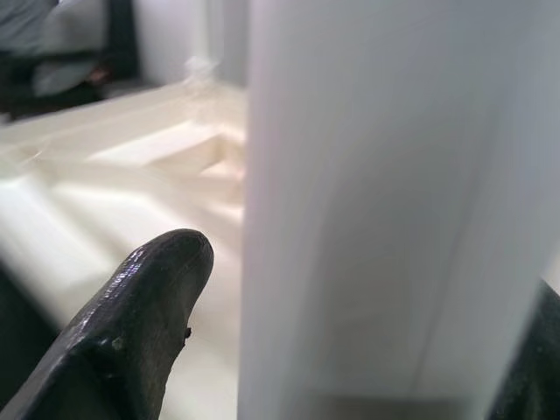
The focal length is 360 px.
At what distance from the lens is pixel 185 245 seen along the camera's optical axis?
86 millimetres

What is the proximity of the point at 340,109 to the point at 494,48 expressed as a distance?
0.061ft

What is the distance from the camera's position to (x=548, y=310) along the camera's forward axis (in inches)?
2.48

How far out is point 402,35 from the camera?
0.133 feet

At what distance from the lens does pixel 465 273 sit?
0.052 meters

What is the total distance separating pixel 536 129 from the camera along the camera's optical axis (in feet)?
0.140

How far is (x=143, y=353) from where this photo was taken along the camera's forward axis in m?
0.061

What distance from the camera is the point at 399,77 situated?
42mm

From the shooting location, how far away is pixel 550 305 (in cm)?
6.3

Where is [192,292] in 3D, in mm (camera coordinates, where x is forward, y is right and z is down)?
(84, -21, 21)

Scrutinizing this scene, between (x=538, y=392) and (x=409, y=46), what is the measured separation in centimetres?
6.1

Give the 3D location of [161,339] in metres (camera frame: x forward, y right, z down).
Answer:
(0.068, -0.023, 0.026)

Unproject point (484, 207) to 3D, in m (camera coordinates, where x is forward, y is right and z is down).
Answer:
(0.048, 0.028, 0.000)

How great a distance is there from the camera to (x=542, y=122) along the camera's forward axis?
4.2 cm

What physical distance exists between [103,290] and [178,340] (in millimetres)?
21
